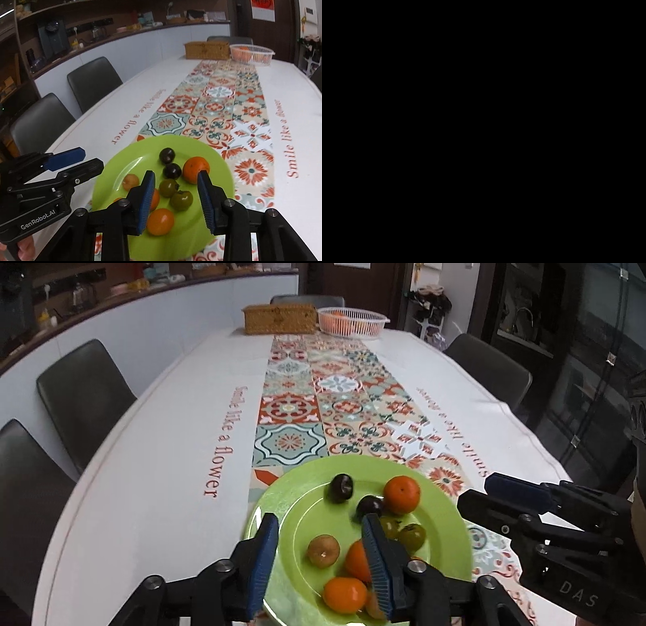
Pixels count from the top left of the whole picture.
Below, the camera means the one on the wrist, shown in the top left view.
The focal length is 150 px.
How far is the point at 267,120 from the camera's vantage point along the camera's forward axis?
28.8 cm

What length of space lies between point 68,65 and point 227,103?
100.2cm

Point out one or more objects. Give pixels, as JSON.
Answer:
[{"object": "counter", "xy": [307, 161]}]

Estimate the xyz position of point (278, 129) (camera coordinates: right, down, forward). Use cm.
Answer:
(25.9, -0.5, 25.8)

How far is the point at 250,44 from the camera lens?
2.571 feet

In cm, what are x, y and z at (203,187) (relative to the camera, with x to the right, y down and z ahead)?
(2.8, 3.9, 9.4)

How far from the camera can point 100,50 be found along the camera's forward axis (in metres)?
1.016

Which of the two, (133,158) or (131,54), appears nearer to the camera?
(133,158)

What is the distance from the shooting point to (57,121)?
2.255ft

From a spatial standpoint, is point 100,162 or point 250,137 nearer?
point 100,162

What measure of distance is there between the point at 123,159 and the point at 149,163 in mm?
51

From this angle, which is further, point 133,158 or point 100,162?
point 133,158

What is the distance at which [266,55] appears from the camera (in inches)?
21.91

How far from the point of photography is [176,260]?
13.3cm

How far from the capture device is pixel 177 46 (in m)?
1.666

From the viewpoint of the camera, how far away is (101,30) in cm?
124.4

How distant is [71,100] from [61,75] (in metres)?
0.189

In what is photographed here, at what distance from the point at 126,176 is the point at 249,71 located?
0.635 metres
